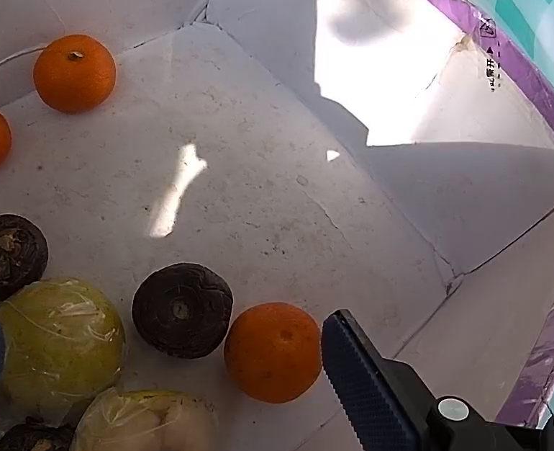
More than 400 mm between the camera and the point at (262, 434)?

no

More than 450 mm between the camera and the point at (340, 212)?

no

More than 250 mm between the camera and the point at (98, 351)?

no

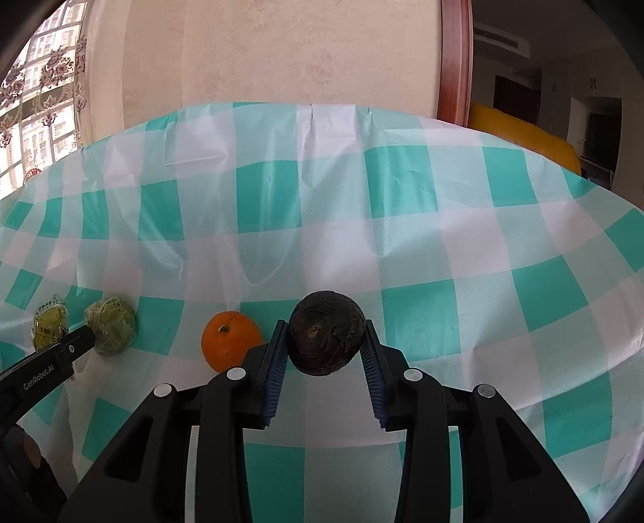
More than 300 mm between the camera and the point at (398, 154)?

no

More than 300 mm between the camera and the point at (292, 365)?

no

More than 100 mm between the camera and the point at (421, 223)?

yes

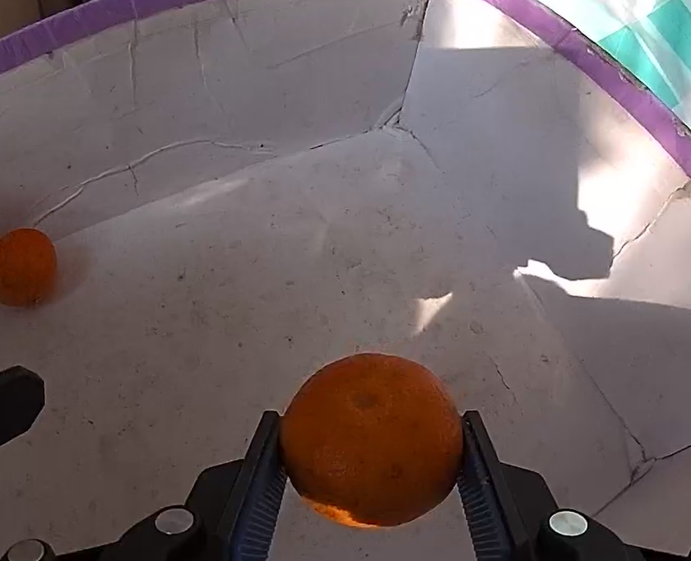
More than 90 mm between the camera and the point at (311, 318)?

yes

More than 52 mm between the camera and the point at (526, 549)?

yes

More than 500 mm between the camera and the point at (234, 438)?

no

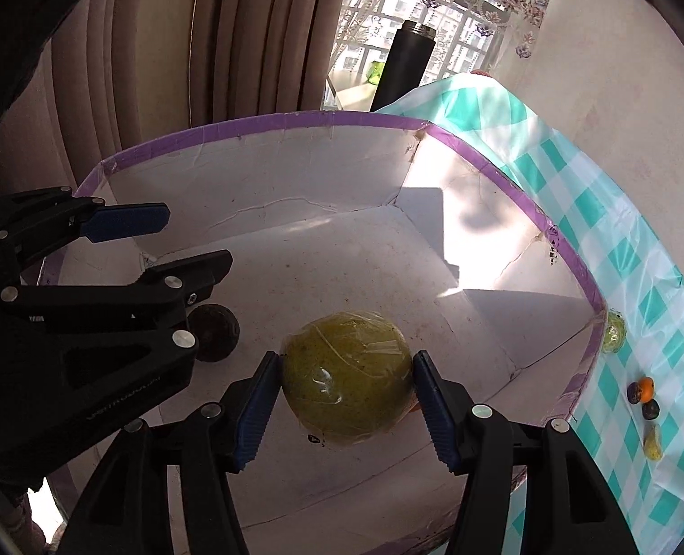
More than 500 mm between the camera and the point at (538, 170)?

no

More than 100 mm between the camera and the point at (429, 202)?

yes

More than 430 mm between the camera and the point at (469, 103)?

no

